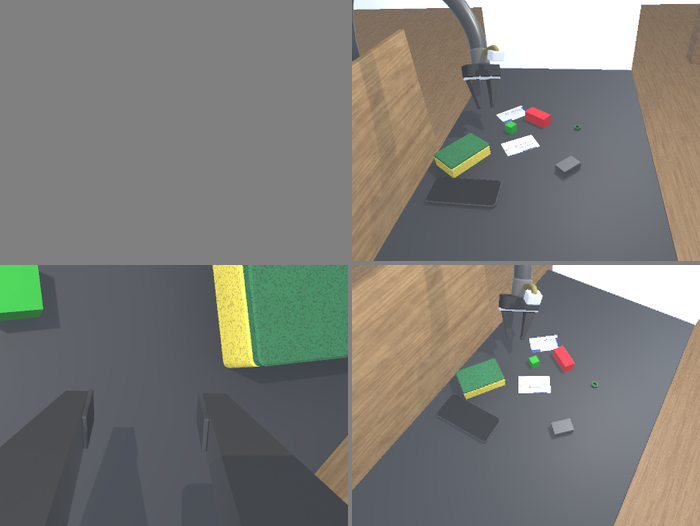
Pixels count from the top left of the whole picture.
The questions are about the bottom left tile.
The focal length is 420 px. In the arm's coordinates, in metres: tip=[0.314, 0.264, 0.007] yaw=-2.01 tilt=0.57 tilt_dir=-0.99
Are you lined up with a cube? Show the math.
Cube: pixel (10, 287)
Going straight down, the gripper lands at: (96, 396)
Offset right in the picture ≈ -0.040 m
Offset up in the picture ≈ 0.043 m
Picture right, in the arm's axes = (cos(yaw), sin(yaw)) = (cos(-2.01), sin(-2.01)) = (-0.425, -0.905)
Picture up, in the arm's axes = (-sin(yaw), cos(yaw)) = (0.905, -0.425)
Move = offset right × picture right + offset up × picture up = -0.040 × (-0.425, -0.905) + 0.043 × (0.905, -0.425) = (0.056, 0.018) m
New position = tip + move = (0.314, 0.264) + (0.056, 0.018) = (0.370, 0.282) m
Length of the move = √(0.056² + 0.018²) = 0.059 m
Lined up (within 0.02 m)? 0.059 ≥ 0.02, so no
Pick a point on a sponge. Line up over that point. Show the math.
Sponge: pixel (295, 283)
Going straight down, the gripper lands at: (96, 396)
Offset right in the picture ≈ 0.083 m
Offset up in the picture ≈ 0.052 m
Picture right, in the arm's axes = (cos(yaw), sin(yaw)) = (cos(-2.01), sin(-2.01)) = (-0.425, -0.905)
Picture up, in the arm's axes = (-sin(yaw), cos(yaw)) = (0.905, -0.425)
Move = offset right × picture right + offset up × picture up = 0.083 × (-0.425, -0.905) + 0.052 × (0.905, -0.425) = (0.012, -0.097) m
New position = tip + move = (0.314, 0.264) + (0.012, -0.097) = (0.326, 0.167) m
Length of the move = √(0.012² + (-0.097)²) = 0.098 m
Lined up before moving (within 0.02 m)? 0.098 ≥ 0.02, so no
